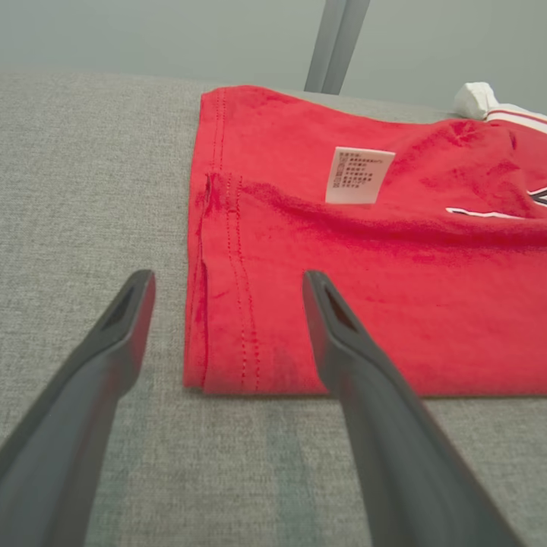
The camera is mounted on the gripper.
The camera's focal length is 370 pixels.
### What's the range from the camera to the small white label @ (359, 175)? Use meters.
0.176m

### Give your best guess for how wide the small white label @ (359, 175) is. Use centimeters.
2.6cm

